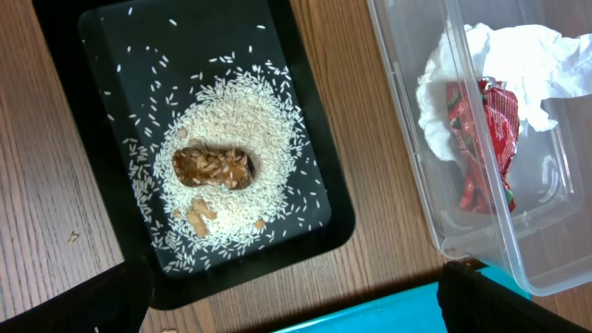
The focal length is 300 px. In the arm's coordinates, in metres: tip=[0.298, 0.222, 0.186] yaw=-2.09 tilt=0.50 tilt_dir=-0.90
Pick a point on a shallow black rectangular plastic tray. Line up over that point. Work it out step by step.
Shallow black rectangular plastic tray: pixel (67, 17)
Spot straight below the gripper: (255, 204)
Error right in the picture ≈ -0.156 m
Error up in the picture ≈ 0.158 m
Picture right, in the arm's axes = (cos(yaw), sin(yaw)) = (cos(-2.09), sin(-2.09)) = (-0.496, -0.868)
Picture up, in the arm's axes = (-sin(yaw), cos(yaw)) = (0.868, -0.496)
Move = error right × picture right + error up × picture up = -0.156 × (-0.496, -0.868) + 0.158 × (0.868, -0.496) = (0.215, 0.057) m
New position = tip + move = (0.298, 0.222) + (0.215, 0.057) = (0.513, 0.279) m
Length of the move = √(0.215² + 0.057²) = 0.222 m
Lined up already (within 0.02 m)? 0.222 ≥ 0.02, so no
